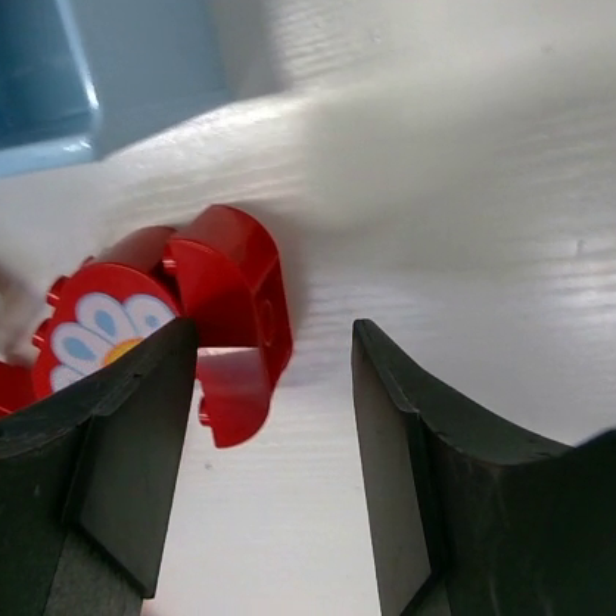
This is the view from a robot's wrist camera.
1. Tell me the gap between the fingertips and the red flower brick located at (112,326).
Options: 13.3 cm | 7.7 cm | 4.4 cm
4.4 cm
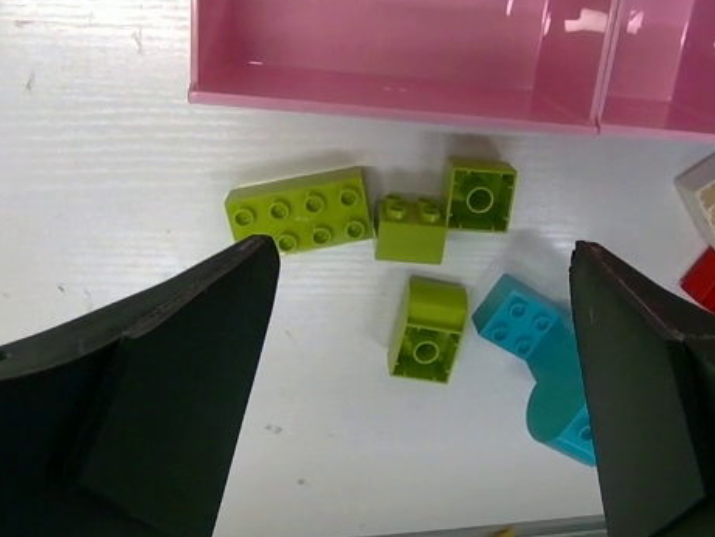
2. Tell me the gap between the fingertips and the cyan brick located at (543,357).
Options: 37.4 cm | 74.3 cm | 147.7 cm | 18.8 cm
18.8 cm
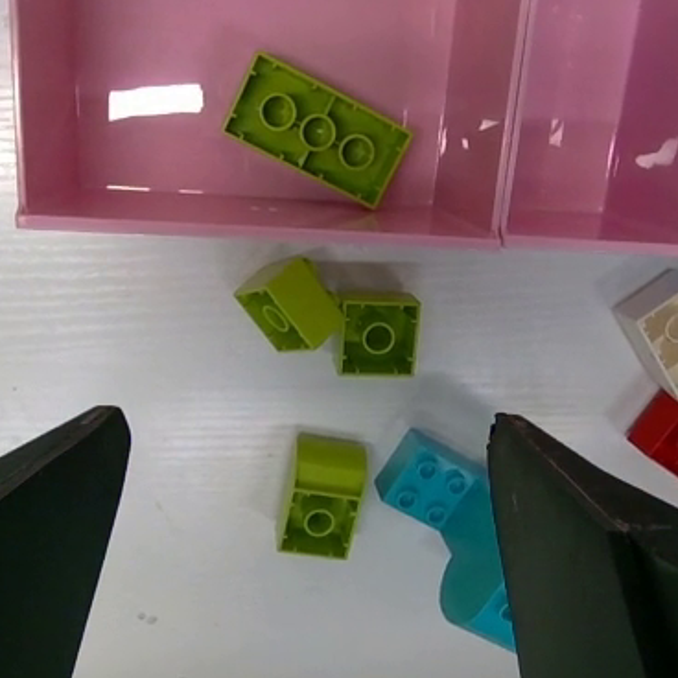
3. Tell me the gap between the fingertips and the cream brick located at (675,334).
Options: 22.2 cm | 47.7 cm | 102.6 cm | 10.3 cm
22.2 cm
